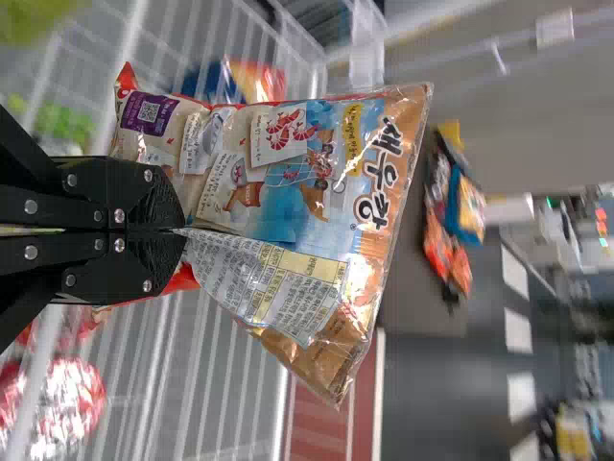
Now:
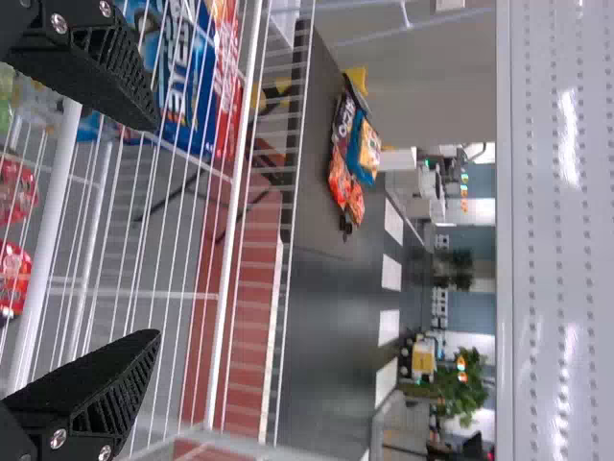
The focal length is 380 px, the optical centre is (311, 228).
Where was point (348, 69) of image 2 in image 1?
[439, 126]
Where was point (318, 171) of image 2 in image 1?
[410, 240]
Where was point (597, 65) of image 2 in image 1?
out of view
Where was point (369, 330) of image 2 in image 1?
[497, 404]
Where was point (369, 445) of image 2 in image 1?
out of view
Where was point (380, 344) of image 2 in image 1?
[513, 419]
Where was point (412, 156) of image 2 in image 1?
[526, 203]
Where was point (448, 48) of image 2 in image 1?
[558, 85]
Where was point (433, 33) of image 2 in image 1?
[536, 71]
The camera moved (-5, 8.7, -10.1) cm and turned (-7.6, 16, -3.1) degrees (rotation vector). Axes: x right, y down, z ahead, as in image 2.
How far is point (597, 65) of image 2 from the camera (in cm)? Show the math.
In image 1: out of view, so can't triangulate
Depth ≈ 39.8 cm
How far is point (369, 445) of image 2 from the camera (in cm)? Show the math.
In image 1: out of view, so can't triangulate
Depth ≈ 544.9 cm
